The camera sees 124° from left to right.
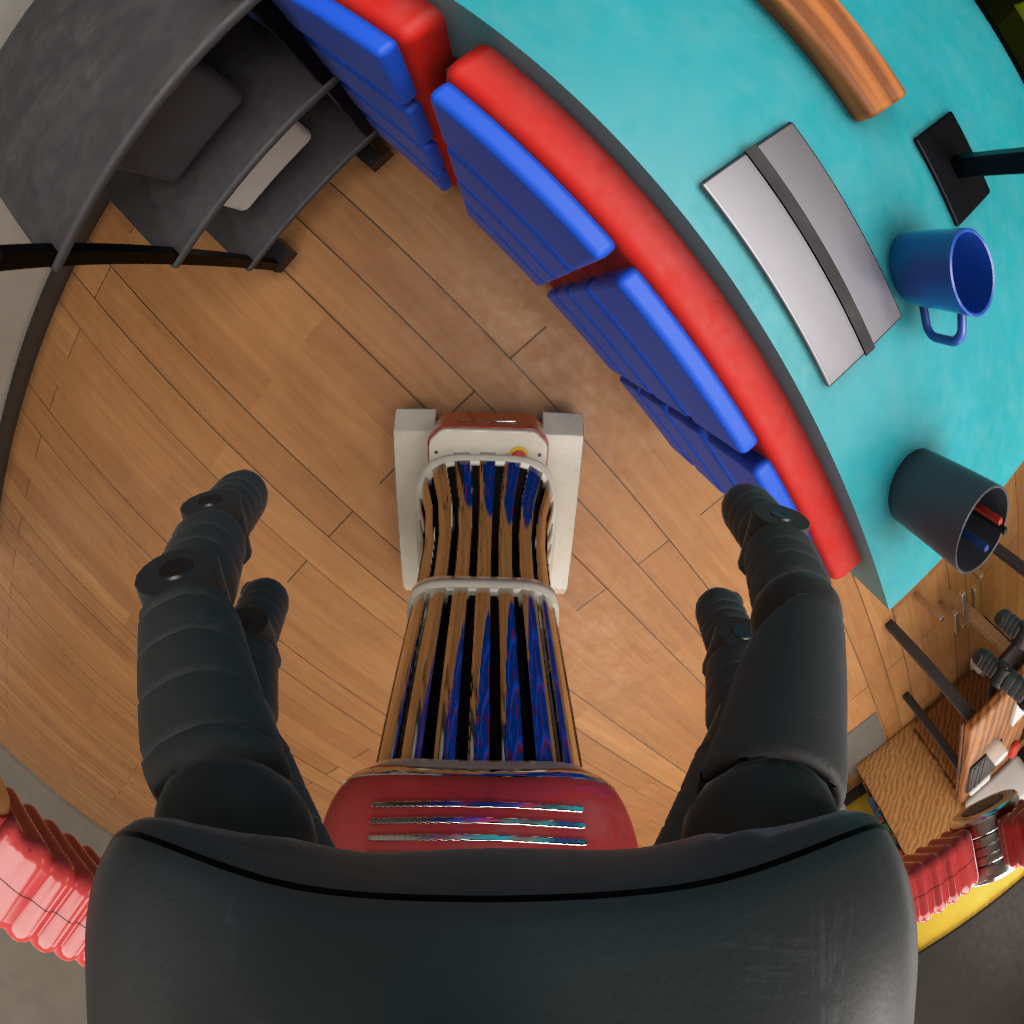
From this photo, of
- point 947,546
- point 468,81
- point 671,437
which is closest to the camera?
point 468,81

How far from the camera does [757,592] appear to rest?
8.6 centimetres

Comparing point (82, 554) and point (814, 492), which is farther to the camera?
point (82, 554)

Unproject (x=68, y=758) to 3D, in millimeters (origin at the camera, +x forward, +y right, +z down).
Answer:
(2179, -3521, 1957)

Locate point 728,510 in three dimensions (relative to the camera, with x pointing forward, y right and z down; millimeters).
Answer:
(125, 62, 0)

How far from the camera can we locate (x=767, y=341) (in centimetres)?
39.1

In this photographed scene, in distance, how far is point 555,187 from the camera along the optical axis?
36.7cm

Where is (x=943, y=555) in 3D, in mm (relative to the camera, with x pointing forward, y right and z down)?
(372, 484, 49)

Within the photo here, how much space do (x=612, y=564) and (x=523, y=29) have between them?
1.401 metres

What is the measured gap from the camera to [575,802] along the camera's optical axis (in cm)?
40.3

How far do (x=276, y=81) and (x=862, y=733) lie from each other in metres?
3.646

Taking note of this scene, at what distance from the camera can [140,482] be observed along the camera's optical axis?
1.303 metres

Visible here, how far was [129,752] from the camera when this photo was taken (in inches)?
79.47

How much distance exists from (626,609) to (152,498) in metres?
1.723

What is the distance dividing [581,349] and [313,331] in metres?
0.734

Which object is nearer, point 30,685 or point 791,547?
point 791,547

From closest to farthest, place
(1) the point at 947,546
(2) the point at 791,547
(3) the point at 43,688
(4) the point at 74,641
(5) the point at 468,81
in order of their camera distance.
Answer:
(2) the point at 791,547, (5) the point at 468,81, (1) the point at 947,546, (4) the point at 74,641, (3) the point at 43,688

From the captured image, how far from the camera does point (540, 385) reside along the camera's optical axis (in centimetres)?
124.3

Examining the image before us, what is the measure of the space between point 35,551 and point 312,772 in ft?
5.788

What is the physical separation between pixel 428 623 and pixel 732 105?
0.741 meters

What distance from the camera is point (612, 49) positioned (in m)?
0.265

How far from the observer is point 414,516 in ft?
4.103
